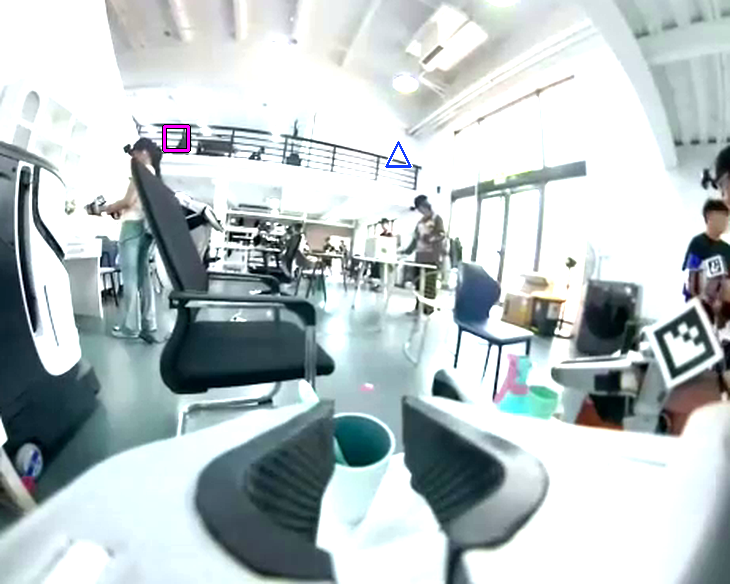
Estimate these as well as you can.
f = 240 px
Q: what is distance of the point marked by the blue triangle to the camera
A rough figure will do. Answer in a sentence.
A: In camera coordinates, the point marked by the blue triangle has a depth of 18ft.
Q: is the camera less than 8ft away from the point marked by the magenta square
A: no
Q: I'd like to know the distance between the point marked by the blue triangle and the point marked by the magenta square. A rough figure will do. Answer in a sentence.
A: The actual distance between the point marked by the blue triangle and the point marked by the magenta square is close to 18ft.
